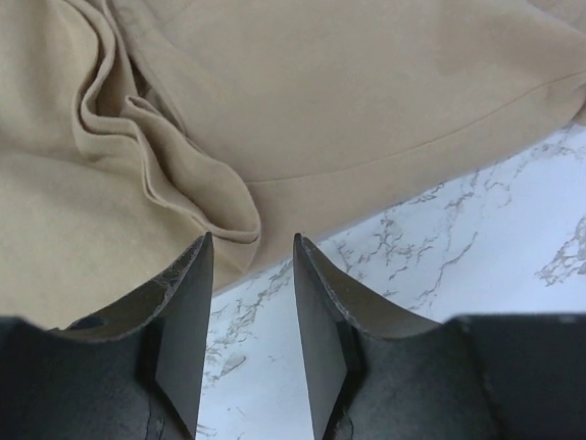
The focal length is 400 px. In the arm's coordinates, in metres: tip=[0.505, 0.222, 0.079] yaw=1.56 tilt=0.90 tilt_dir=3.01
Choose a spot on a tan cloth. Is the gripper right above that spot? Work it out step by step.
Tan cloth: pixel (310, 88)
Going straight down, the gripper lands at: (243, 245)
Error right in the image ≈ 0.038 m
Error up in the image ≈ 0.077 m
Image right, in the arm's axes = (cos(yaw), sin(yaw)) = (cos(1.56), sin(1.56)) = (0.011, 1.000)
Image up, in the arm's axes = (-sin(yaw), cos(yaw)) = (-1.000, 0.011)
Move = error right * image right + error up * image up = 0.038 * (0.011, 1.000) + 0.077 * (-1.000, 0.011) = (-0.077, 0.039) m
Target = tip + move = (0.505, 0.222) + (-0.077, 0.039) = (0.428, 0.261) m
Distance to move = sqrt((-0.077)^2 + 0.039^2) = 0.086 m
Lined up (within 0.02 m)? 0.086 >= 0.02, so no
